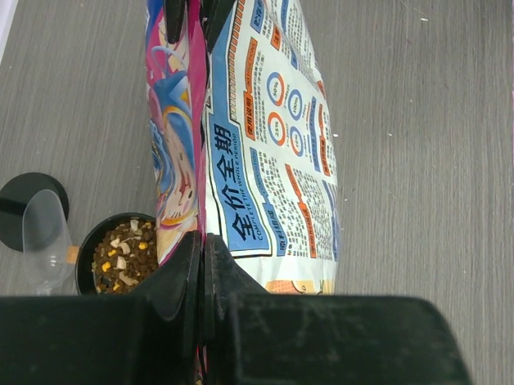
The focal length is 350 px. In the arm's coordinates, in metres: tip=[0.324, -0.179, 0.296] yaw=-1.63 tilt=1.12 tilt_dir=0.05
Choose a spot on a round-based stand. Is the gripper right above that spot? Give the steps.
Round-based stand: at (27, 184)
Where the gripper would land: (259, 266)
Error right in the image ≈ -0.308 m
Error up in the image ≈ 0.114 m
Image right, in the arm's axes = (cos(yaw), sin(yaw)) = (cos(-1.63), sin(-1.63)) = (-0.059, -0.998)
Image up, in the arm's axes = (-sin(yaw), cos(yaw)) = (0.998, -0.059)
Move = error right · image right + error up · image up = -0.308 · (-0.059, -0.998) + 0.114 · (0.998, -0.059) = (0.132, 0.301) m
New position = tip + move = (0.324, -0.179) + (0.132, 0.301) = (0.456, 0.122) m
Length of the move = √(0.132² + 0.301²) = 0.329 m
Lined up (within 0.02 m)? 0.329 ≥ 0.02, so no
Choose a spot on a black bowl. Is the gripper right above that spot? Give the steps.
Black bowl: at (109, 224)
Where the gripper would land: (259, 266)
Error right in the image ≈ -0.168 m
Error up in the image ≈ 0.049 m
Image right, in the arm's axes = (cos(yaw), sin(yaw)) = (cos(-1.63), sin(-1.63)) = (-0.059, -0.998)
Image up, in the arm's axes = (-sin(yaw), cos(yaw)) = (0.998, -0.059)
Move = error right · image right + error up · image up = -0.168 · (-0.059, -0.998) + 0.049 · (0.998, -0.059) = (0.059, 0.165) m
New position = tip + move = (0.324, -0.179) + (0.059, 0.165) = (0.383, -0.014) m
Length of the move = √(0.059² + 0.165²) = 0.175 m
Lined up (within 0.02 m)? 0.175 ≥ 0.02, so no
